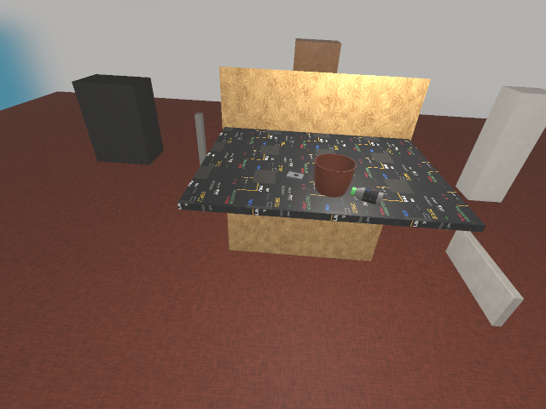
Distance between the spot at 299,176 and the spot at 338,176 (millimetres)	199 mm
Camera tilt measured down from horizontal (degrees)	34°
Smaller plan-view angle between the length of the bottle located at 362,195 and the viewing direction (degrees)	64°
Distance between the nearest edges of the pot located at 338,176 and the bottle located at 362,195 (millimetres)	13 mm
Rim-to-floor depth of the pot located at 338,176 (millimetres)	108 mm
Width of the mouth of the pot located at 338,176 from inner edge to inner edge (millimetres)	142 mm
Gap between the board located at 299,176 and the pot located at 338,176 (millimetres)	56 mm
